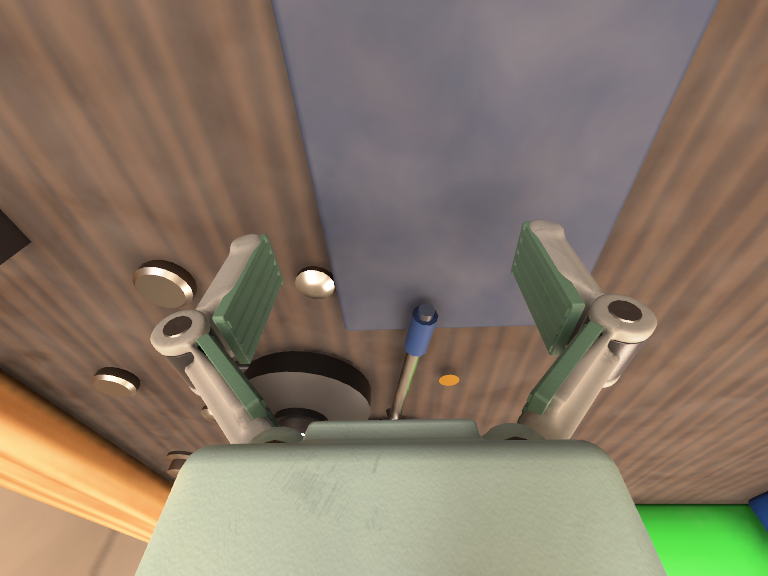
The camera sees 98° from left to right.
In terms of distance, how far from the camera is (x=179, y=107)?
141mm

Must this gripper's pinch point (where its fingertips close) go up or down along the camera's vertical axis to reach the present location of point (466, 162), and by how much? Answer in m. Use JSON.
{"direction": "up", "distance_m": 0.041}

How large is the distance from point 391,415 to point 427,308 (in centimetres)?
15.3

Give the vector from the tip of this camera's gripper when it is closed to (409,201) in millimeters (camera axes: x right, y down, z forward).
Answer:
(8, -27, 25)

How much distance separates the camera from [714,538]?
470mm

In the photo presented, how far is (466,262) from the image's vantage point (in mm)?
186

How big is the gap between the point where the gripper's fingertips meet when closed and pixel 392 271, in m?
0.056

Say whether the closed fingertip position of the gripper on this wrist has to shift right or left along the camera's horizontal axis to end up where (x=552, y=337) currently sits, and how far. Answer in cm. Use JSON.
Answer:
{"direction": "right", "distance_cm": 4.8}

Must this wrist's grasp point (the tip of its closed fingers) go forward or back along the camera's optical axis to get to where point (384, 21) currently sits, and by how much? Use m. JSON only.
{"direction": "back", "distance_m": 0.021}

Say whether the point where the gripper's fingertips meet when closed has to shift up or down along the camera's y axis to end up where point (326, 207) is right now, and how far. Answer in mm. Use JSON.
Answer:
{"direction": "up", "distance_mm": 25}

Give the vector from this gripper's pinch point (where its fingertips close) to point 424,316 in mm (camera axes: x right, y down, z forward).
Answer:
(20, 31, 59)

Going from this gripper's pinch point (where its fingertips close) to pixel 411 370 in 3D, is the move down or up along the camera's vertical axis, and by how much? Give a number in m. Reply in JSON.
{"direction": "down", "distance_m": 0.074}

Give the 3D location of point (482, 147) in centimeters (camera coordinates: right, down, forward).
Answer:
(4.2, -6.0, 14.3)

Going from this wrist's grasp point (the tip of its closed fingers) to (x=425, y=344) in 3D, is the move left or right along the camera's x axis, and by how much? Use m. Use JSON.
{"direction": "right", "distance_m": 0.022}

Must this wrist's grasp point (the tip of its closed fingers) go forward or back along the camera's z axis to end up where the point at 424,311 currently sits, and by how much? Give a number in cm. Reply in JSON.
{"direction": "forward", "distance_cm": 6.1}

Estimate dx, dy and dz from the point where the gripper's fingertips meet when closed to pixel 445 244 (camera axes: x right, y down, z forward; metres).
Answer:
(0.029, -0.008, 0.042)

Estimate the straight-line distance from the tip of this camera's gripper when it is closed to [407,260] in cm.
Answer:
5.1

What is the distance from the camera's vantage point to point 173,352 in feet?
0.299
